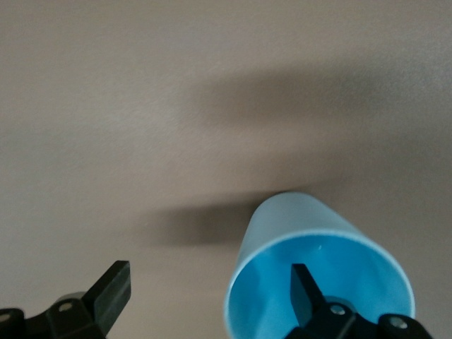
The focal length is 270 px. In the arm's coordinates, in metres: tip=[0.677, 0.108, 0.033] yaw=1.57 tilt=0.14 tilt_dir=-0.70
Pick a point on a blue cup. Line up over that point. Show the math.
Blue cup: pixel (292, 229)
Going straight down, the gripper lands at: (218, 247)
Gap right in the picture ~ 0.042 m
Gap up in the picture ~ 0.045 m
Picture right, in the arm's axes = (cos(yaw), sin(yaw)) = (cos(1.57), sin(1.57)) = (0.001, 1.000)
Picture up, in the arm's axes = (-sin(yaw), cos(yaw)) = (-1.000, 0.001)
Move = gap right * picture right + gap up * picture up = 0.042 * (0.001, 1.000) + 0.045 * (-1.000, 0.001) = (-0.045, 0.042) m
New position = tip + move = (0.677, 0.108) + (-0.045, 0.042) = (0.632, 0.150) m
Distance to move = sqrt((-0.045)**2 + 0.042**2) = 0.062 m
Lined up already (within 0.02 m)? 0.062 >= 0.02, so no
